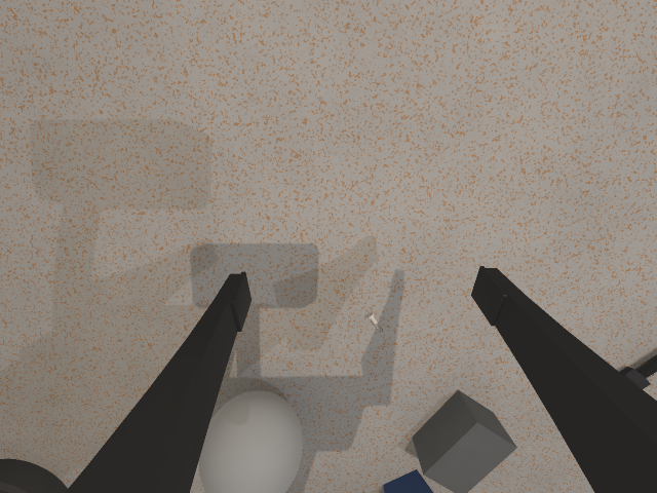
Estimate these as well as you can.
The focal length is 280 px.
Relative to the camera, the surface at [413, 232] sits at a depth of 18.6cm.
Between the ball @ [252, 446] and the bolt @ [375, 321], the one more in the foreground is the ball.
Relative to the camera, the block @ [461, 444] sits at a depth of 19.2cm.
Relative to the camera, the surface at [199, 298] sits at a depth of 19.9cm.
